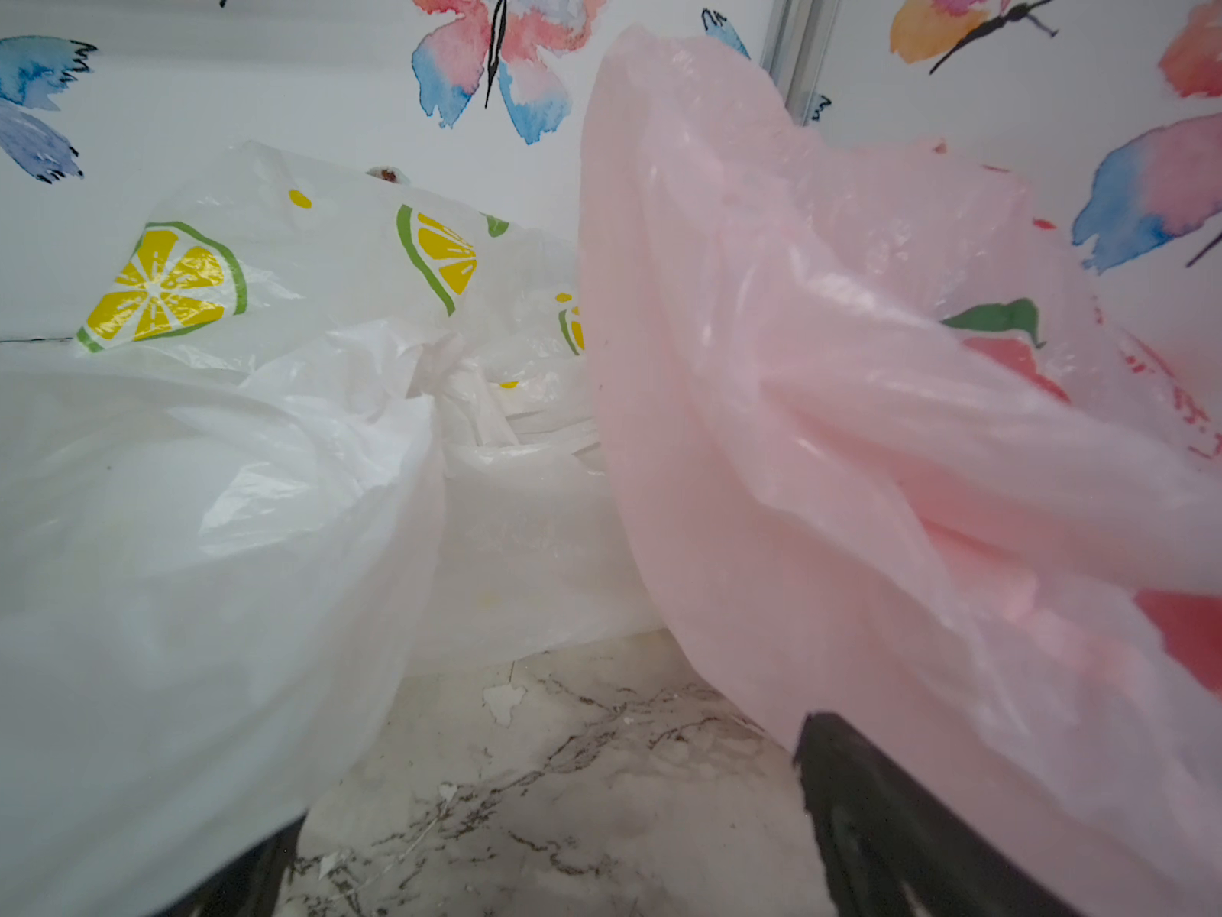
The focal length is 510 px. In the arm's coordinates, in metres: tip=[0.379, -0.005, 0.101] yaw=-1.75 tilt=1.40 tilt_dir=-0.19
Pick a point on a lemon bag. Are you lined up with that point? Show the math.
Lemon bag: pixel (286, 250)
Where the gripper would land, going straight down: (526, 911)
Gap right in the image ≈ -0.124 m
Gap up in the image ≈ 0.201 m
Image right, in the arm's axes = (cos(yaw), sin(yaw)) = (cos(-1.75), sin(-1.75)) = (-0.178, -0.984)
Image up, in the arm's axes = (-sin(yaw), cos(yaw)) = (0.984, -0.178)
Move = gap right × image right + gap up × image up = -0.124 × (-0.178, -0.984) + 0.201 × (0.984, -0.178) = (0.220, 0.086) m
Target = tip + move = (0.379, -0.005) + (0.220, 0.086) = (0.599, 0.081) m
Distance to move = √(0.220² + 0.086²) = 0.236 m
Lined up (within 0.02 m)? 0.236 ≥ 0.02, so no
